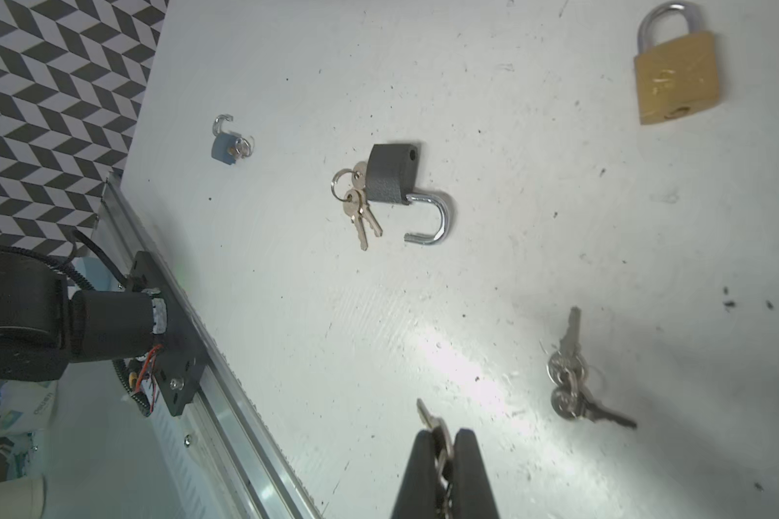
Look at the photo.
Q: Making a two-panel strip of the small key located at (424, 411) and the brass padlock arranged as they are in the photo, which panel goes on the right, the small key located at (424, 411) or the brass padlock? Format: JSON
A: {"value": "the brass padlock"}
Q: If this photo were mirrored left-to-right, would the brass padlock then appear to the right of the small key located at (424, 411)? Format: JSON
A: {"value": "no"}
Q: Rejecting the object shown higher in the frame, which of the brass padlock or the small key located at (424, 411) would be chosen? Format: JSON
A: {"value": "the small key"}
